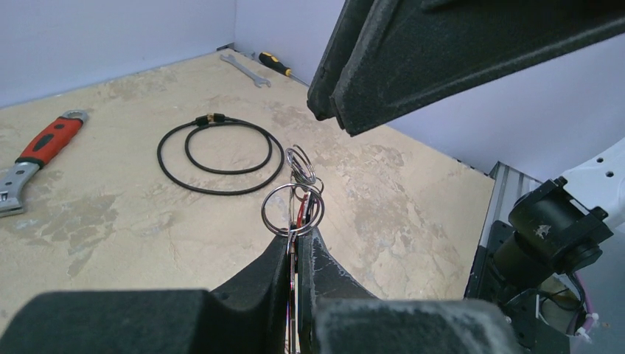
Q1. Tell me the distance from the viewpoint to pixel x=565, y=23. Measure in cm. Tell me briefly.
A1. In camera coordinates, pixel x=565, y=23 has a depth of 7.8 centimetres.

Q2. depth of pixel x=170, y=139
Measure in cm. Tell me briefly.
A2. From the lens, pixel x=170, y=139 is about 50.9 centimetres away.

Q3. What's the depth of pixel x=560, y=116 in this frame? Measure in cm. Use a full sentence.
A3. The distance from the camera to pixel x=560, y=116 comes out to 56.2 centimetres.

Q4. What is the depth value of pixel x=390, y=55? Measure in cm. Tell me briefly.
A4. The depth of pixel x=390, y=55 is 8.1 centimetres.

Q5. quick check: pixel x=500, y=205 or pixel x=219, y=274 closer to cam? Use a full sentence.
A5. Comparing pixel x=500, y=205 and pixel x=219, y=274, the smaller distance from the camera belongs to pixel x=219, y=274.

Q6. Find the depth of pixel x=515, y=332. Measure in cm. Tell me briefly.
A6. The scene depth at pixel x=515, y=332 is 36.8 centimetres.

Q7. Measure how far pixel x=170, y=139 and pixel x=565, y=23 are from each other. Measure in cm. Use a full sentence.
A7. In the real scene, pixel x=170, y=139 and pixel x=565, y=23 are separated by 52.5 centimetres, point to point.

